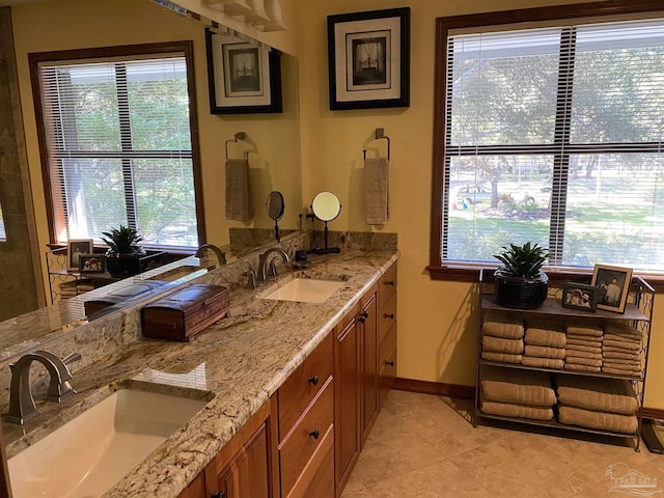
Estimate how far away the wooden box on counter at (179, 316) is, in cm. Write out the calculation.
Edge pixels: (142, 334), (229, 294)
Real span ≈ 32.3 cm
Span in pixels = √((229 − 142)² + (334 − 294)²) = 96 px
Focal length ≈ 500 px
Depth = focal length × real span ÷ span in pixels = 500 × 32.3 ÷ 96 = 168.2 cm
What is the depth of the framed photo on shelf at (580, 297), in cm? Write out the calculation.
Edge pixels: (562, 292), (599, 298)
Real span ≈ 20.0 cm
Span in pixels = √((599 − 562)² + (298 − 292)²) = 37 px
Depth = focal length × real span ÷ span in pixels = 500 × 20.0 ÷ 37 = 270.3 cm
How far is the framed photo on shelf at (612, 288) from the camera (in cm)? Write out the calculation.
Edge pixels: (614, 265), (605, 310)
Real span ≈ 24.0 cm
Span in pixels = √((614 − 605)² + (310 − 265)²) = 46 px
Depth = focal length × real span ÷ span in pixels = 500 × 24.0 ÷ 46 = 260.9 cm
